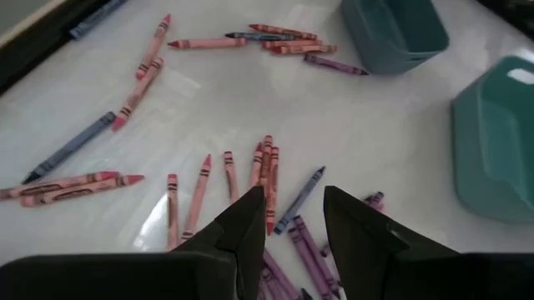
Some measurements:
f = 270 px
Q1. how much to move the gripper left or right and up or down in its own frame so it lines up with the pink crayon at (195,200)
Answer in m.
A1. 0.080 meters left; 0.074 meters down

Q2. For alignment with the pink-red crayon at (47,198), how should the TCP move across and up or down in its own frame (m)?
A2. 0.195 meters left; 0.056 meters down

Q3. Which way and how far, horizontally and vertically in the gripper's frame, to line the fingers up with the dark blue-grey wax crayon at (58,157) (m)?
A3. 0.195 meters left; 0.029 meters down

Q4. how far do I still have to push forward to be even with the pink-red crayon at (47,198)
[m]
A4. 0.098 meters

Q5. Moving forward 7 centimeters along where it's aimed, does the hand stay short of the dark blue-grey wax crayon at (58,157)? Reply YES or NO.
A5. YES

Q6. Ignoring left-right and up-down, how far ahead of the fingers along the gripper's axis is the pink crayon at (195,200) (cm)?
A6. 12.7 centimeters

